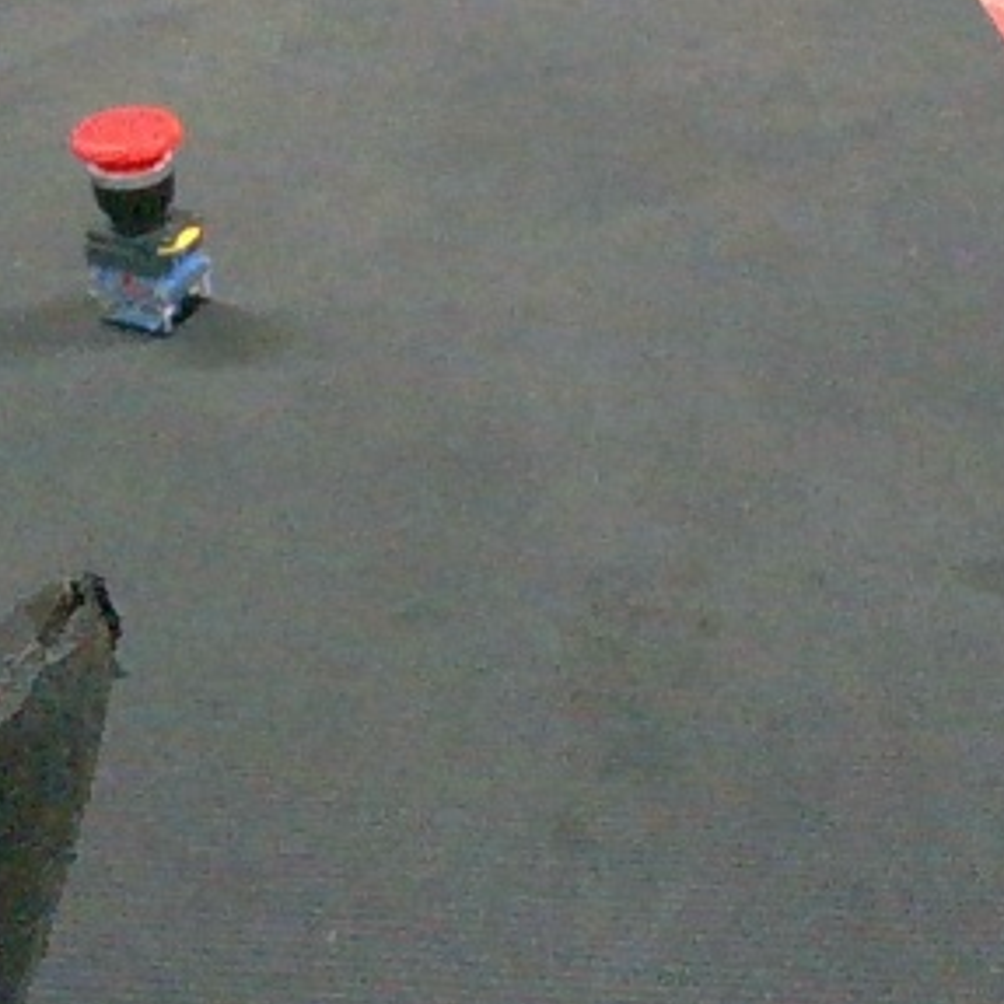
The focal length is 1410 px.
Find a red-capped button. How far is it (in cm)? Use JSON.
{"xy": [141, 134], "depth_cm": 50.0}
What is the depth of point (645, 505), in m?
0.450
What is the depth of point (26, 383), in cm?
50.2
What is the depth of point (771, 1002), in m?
0.308
